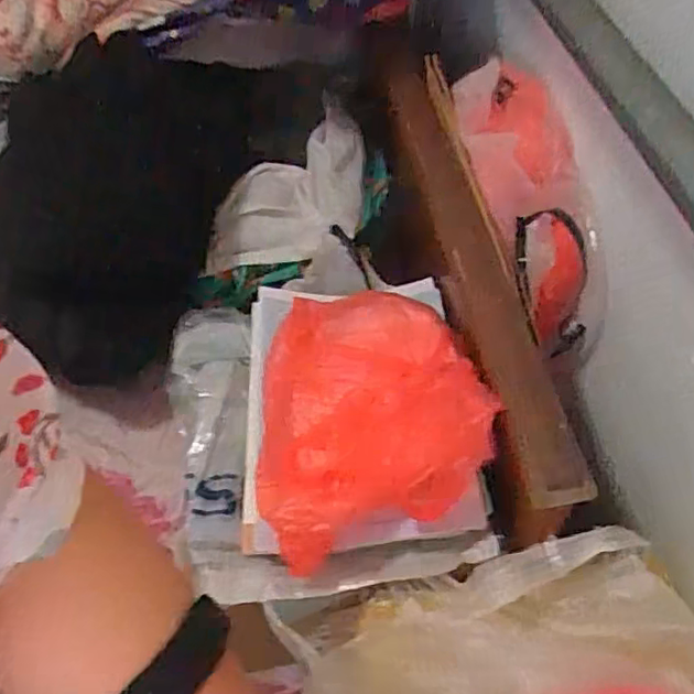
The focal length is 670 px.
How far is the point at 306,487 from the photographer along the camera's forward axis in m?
0.585

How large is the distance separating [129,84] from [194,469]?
0.586m

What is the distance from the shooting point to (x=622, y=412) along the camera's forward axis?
811mm

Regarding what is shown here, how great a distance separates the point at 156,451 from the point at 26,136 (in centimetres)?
65.3

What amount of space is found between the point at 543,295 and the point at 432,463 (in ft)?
1.008

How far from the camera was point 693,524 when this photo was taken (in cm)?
80.2

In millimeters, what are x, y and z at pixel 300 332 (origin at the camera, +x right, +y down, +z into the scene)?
(-47, -15, 680)

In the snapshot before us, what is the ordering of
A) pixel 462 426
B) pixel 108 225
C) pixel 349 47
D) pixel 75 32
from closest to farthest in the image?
1. pixel 462 426
2. pixel 75 32
3. pixel 349 47
4. pixel 108 225

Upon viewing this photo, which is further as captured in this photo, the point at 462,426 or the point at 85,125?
the point at 85,125

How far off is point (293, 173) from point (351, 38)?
0.264 m

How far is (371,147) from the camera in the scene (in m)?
0.893

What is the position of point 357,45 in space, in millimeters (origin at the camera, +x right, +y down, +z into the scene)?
(16, -453, 1008)

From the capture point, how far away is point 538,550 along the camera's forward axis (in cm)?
55.6

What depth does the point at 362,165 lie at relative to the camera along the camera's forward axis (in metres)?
0.892

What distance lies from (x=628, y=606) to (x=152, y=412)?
485mm

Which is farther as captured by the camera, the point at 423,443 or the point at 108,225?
the point at 108,225

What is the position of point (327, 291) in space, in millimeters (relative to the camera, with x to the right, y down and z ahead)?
(-24, -69, 830)

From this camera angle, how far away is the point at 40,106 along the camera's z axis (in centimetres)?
100.6

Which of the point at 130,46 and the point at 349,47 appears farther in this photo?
the point at 349,47

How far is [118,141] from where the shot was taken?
1053mm

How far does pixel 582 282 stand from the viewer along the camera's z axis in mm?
754

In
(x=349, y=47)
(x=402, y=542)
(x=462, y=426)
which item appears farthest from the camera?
(x=349, y=47)

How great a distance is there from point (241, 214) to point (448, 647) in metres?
0.577
